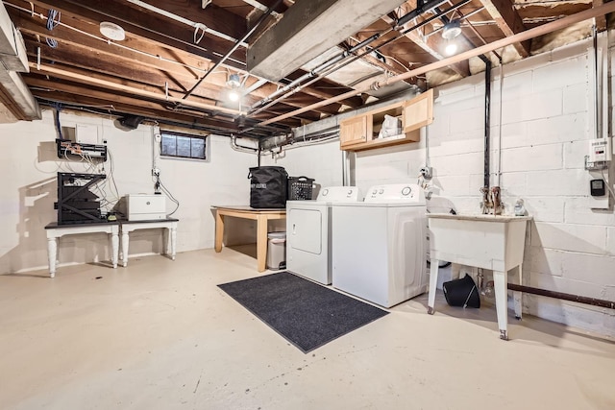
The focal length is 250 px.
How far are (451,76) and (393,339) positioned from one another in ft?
8.39

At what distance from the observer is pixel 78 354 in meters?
1.55

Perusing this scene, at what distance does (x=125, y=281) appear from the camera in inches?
113

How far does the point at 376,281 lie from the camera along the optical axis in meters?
2.29

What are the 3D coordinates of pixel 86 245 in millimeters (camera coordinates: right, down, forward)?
(-3169, 577, 3623)

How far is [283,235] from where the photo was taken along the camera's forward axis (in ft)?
11.3

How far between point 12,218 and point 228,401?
395cm

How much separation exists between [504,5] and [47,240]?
5.01m

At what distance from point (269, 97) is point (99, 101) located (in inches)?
92.1

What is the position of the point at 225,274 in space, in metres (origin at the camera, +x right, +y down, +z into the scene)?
(-1.04, 0.87, 3.20)

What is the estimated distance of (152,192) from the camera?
414 centimetres

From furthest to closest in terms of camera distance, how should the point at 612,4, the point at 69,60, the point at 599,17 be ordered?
the point at 69,60 → the point at 599,17 → the point at 612,4

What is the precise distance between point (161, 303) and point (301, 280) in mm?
1407

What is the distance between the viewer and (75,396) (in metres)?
1.23

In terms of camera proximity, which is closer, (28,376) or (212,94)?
(28,376)

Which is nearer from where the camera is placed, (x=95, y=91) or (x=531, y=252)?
(x=531, y=252)

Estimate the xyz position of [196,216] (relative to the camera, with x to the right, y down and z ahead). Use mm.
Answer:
(-2012, 209, 4590)

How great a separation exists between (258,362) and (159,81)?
3.03 meters

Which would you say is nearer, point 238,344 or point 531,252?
point 238,344

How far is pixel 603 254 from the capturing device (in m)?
1.82

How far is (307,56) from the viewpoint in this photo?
186 cm

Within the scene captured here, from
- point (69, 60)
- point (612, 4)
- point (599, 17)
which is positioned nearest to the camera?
point (612, 4)

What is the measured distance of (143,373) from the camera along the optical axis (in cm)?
140
